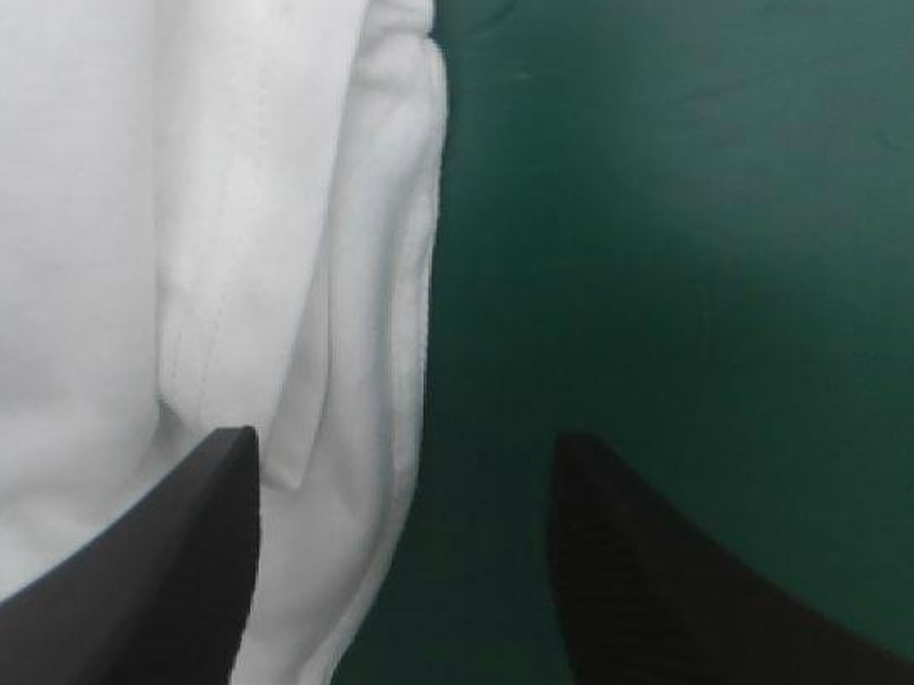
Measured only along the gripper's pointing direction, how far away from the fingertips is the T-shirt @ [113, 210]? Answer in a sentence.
Along where the gripper points, the separation between its tips and the T-shirt @ [113, 210] is 2.1 centimetres.
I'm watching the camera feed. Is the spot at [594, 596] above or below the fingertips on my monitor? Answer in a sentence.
The spot at [594, 596] appears below the fingertips in the photo.
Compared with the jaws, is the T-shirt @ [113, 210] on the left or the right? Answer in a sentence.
To line up with the T-shirt @ [113, 210], the gripper must shift left.
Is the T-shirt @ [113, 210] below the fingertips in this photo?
No.
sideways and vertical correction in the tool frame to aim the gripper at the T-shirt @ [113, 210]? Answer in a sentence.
Aligning the claw with the T-shirt @ [113, 210] in the end effector's frame takes 4.5 centimetres to the left and 3.6 centimetres up.
